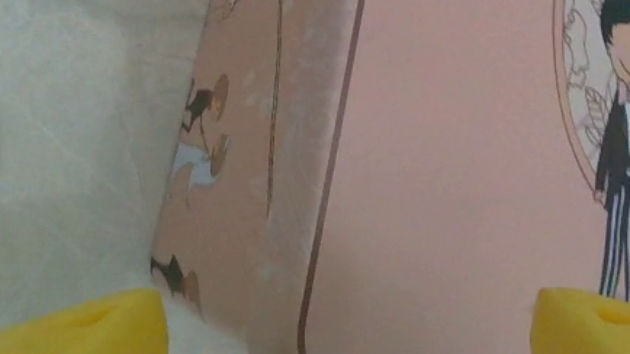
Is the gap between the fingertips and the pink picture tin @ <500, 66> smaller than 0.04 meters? no
